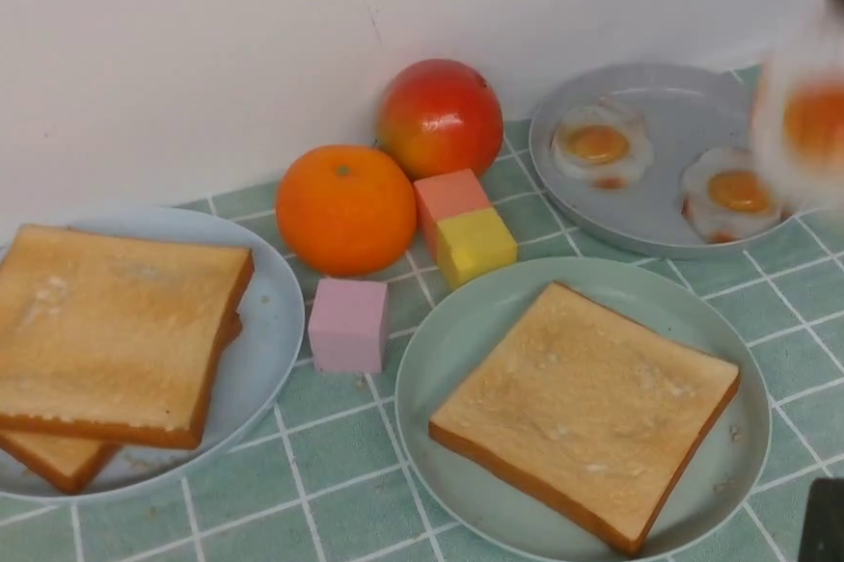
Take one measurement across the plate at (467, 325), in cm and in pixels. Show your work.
True span ≈ 18.8 cm
Edges: (396, 412), (769, 412)
Apparent span = 769 − 396 = 373 px
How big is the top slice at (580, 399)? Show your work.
True span ≈ 10.6 cm
Edges: (495, 348), (686, 463)
Apparent span = √((686 − 495)² + (463 − 348)²) = 223 px
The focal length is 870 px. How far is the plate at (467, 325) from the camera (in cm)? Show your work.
Distance = focal length × true span ÷ apparent span = 870 × 18.8 ÷ 373 = 43.8 cm
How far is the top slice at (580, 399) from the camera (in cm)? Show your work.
Distance = focal length × true span ÷ apparent span = 870 × 10.6 ÷ 223 = 41.4 cm
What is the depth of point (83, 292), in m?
0.435
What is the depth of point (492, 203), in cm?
50.0
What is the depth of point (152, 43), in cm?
45.4
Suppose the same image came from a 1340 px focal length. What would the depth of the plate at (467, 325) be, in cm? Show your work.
Distance = focal length × true span ÷ apparent span = 1340 × 18.8 ÷ 373 = 67.5 cm
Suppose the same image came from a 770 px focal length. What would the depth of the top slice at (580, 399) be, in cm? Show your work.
Distance = focal length × true span ÷ apparent span = 770 × 10.6 ÷ 223 = 36.6 cm
